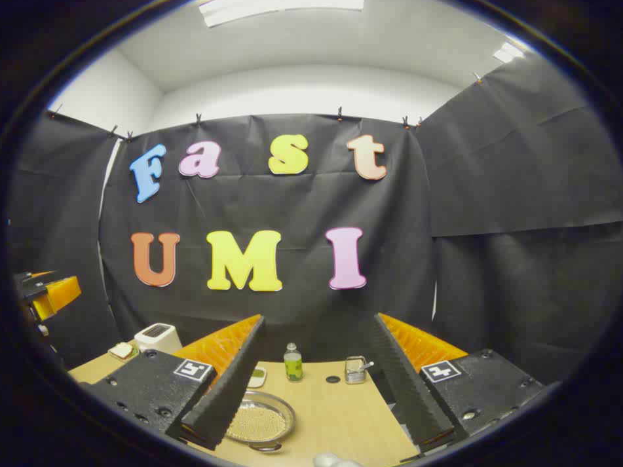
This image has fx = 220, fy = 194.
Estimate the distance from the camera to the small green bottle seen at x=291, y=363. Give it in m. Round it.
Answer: About 0.56 metres.
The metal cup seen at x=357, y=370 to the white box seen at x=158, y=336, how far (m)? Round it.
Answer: About 0.74 metres.
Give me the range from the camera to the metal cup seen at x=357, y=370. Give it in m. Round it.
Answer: About 0.57 metres.
